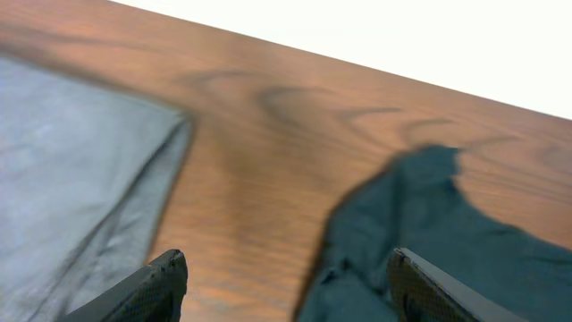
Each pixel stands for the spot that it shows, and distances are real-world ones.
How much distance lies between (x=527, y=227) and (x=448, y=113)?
7.54 inches

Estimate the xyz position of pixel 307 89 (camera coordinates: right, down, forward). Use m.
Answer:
(0.026, -0.098, 0.398)

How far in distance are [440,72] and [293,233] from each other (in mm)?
335

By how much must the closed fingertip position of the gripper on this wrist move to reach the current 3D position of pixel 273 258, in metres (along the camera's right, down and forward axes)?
(-0.016, 0.069, 0.211)

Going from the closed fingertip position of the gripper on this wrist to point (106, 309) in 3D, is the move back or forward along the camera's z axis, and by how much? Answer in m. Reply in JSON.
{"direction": "back", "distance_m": 0.035}

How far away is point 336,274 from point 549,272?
0.30 m

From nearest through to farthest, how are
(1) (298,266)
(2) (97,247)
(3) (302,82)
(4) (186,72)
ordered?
(2) (97,247) → (1) (298,266) → (4) (186,72) → (3) (302,82)

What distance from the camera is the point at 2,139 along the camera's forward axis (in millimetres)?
236

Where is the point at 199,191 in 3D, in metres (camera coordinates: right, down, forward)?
(-0.096, 0.033, 0.314)

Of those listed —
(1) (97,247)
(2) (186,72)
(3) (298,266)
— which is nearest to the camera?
(1) (97,247)

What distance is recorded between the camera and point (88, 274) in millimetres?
235

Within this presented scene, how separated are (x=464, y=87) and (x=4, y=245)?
581 millimetres

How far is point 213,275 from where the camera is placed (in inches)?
11.29

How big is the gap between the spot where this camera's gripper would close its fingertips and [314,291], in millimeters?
214

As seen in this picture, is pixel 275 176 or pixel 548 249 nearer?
pixel 275 176

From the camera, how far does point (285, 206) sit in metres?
0.33

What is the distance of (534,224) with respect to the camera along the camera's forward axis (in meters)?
0.40

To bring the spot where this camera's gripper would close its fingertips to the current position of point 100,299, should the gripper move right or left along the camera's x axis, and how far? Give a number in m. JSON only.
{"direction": "left", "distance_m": 0.039}

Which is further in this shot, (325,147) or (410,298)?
(325,147)

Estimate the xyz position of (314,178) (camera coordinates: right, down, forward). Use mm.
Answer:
(30, 20, 351)

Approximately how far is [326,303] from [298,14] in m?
0.34

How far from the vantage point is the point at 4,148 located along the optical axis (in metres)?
0.23

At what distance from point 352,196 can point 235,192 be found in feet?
0.46

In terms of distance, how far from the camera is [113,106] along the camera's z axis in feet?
0.86

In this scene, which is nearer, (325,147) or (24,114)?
(24,114)

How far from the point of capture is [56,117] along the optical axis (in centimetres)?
24.9

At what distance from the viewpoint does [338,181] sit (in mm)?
357
